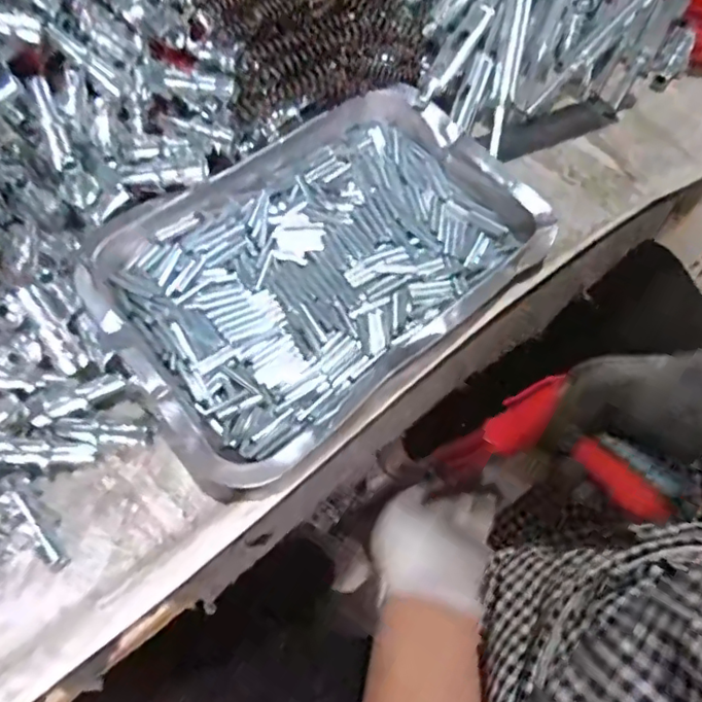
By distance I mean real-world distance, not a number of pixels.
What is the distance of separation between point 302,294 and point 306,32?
0.553 feet

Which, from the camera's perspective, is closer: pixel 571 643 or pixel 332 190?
pixel 571 643

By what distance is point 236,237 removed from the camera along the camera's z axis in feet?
1.23

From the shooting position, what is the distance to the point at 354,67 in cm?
38.9

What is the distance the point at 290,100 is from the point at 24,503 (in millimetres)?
289

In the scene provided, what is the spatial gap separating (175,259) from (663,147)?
35.0cm

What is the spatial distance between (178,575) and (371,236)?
0.758 feet

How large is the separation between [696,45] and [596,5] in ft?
0.27

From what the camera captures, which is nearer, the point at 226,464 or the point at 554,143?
the point at 226,464

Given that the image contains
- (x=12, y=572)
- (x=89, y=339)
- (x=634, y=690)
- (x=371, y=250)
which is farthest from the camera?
(x=371, y=250)

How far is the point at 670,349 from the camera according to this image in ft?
1.69

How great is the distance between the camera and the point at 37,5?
1.130 feet

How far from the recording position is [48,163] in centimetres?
35.9

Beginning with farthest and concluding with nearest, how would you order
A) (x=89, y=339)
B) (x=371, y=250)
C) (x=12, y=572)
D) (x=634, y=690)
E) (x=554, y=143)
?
1. (x=554, y=143)
2. (x=371, y=250)
3. (x=89, y=339)
4. (x=12, y=572)
5. (x=634, y=690)

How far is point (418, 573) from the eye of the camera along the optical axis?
15.83 inches

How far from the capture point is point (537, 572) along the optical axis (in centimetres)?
42.7

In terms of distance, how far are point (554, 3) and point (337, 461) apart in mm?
393

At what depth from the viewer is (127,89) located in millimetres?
369

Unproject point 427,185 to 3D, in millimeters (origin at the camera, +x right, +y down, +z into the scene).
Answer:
(52, -112, 404)

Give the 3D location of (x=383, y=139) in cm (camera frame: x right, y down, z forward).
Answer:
(2.3, -14.8, 41.4)

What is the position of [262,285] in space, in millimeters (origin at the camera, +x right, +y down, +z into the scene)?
(-55, -41, 372)

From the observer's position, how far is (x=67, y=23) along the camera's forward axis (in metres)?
0.36

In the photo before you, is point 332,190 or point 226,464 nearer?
point 226,464
